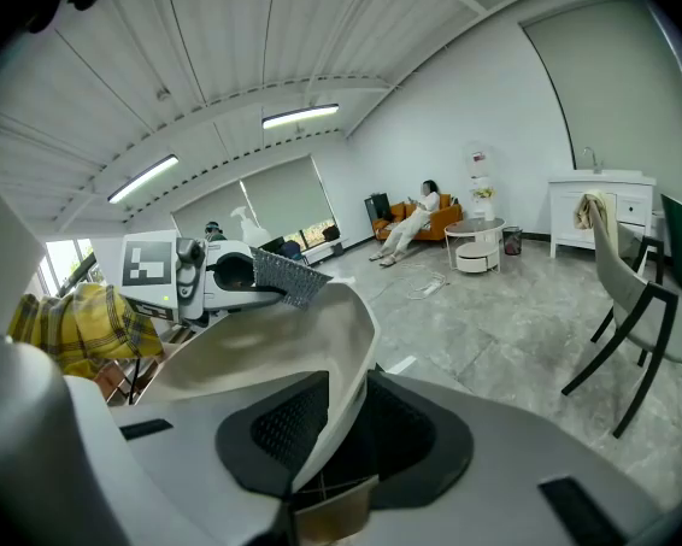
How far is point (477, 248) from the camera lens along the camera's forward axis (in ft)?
5.42

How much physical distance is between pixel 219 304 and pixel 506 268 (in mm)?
2163

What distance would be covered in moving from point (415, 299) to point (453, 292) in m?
0.35

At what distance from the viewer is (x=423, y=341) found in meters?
1.12

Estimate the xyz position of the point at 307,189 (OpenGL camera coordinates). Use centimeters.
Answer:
(-77.2, 193.7, -403.1)

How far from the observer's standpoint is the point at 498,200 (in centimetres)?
189.1

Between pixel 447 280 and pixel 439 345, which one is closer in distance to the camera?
pixel 439 345

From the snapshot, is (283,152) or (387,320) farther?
(283,152)

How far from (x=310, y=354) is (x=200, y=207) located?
4.53 metres

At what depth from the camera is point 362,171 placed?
13.683 ft

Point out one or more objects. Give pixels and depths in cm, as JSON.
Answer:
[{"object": "scrubber", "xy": [286, 277], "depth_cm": 20.2}]

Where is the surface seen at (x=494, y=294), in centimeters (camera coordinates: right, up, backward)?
(124.1, -16.4, -120.3)

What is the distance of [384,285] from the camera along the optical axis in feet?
6.89

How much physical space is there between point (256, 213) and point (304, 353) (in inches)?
165.52

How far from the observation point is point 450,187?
248.2cm

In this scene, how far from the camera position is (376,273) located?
254.1 centimetres

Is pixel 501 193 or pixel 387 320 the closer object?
pixel 387 320

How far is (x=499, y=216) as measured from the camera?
1966 mm
